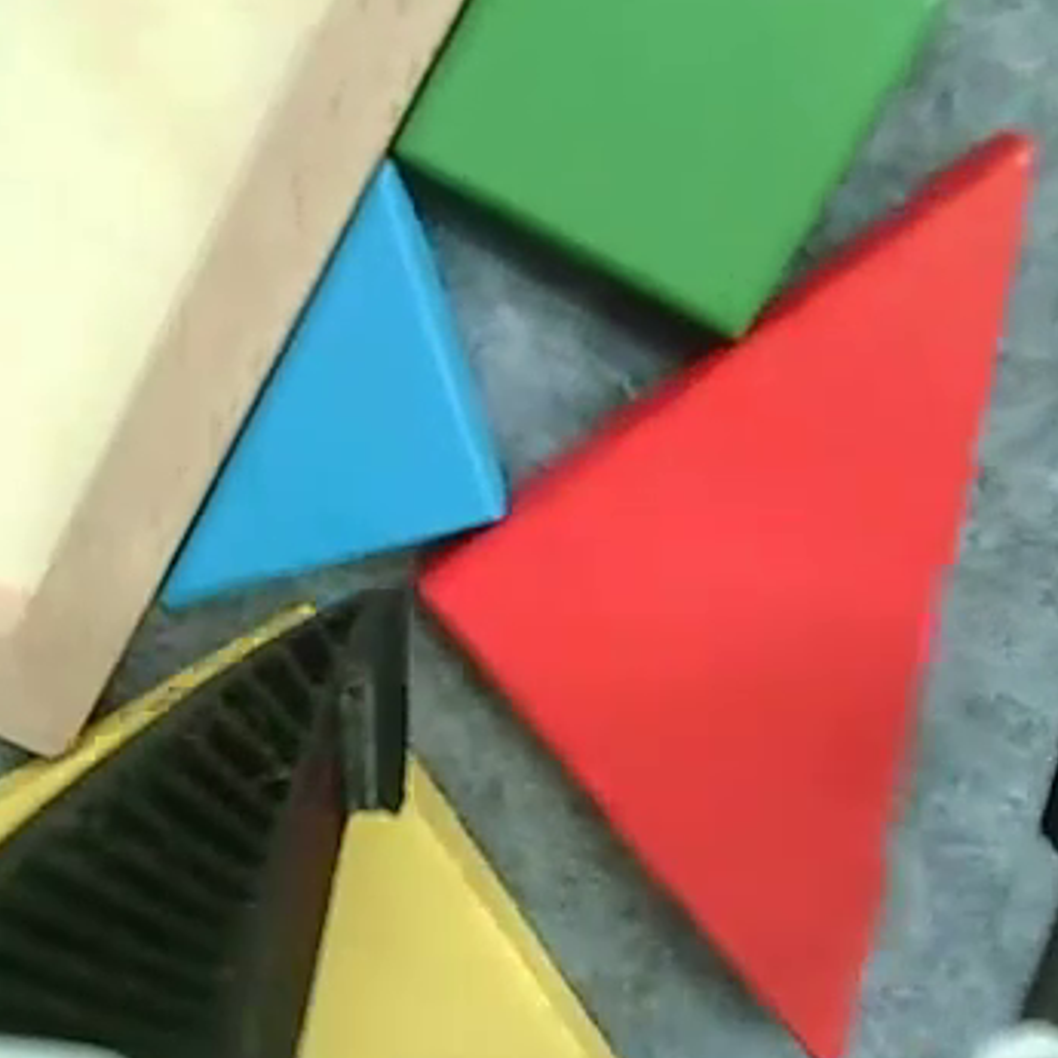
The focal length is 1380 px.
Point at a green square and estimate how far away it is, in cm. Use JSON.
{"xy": [673, 56], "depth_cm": 11.7}
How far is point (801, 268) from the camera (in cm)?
13.1
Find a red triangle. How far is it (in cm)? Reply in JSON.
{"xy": [771, 553], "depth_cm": 12.8}
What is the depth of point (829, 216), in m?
0.129
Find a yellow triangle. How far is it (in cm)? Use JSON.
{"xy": [403, 952], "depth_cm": 13.6}
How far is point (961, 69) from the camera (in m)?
0.126
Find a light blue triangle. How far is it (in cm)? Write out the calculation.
Pixel: (341, 430)
Edges: (272, 380), (503, 500)
Size in pixels = sqrt((503 - 272)^2 + (500 - 380)^2) = 260 px
True size ≈ 2.4 cm
Depth = focal length * true size / size in pixels = 1380 * 2.4 / 260 = 12.7 cm
